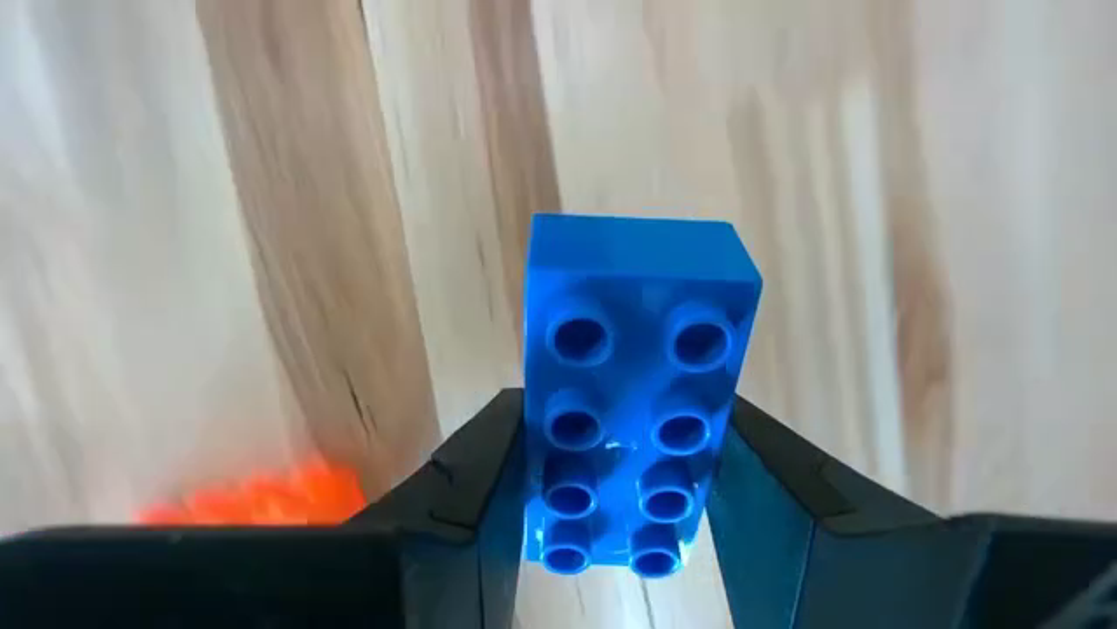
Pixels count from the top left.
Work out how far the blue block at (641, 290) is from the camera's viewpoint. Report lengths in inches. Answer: I'd estimate 3.0 inches.
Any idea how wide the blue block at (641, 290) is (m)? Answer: Approximately 0.031 metres.
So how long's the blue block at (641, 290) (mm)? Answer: 61 millimetres.
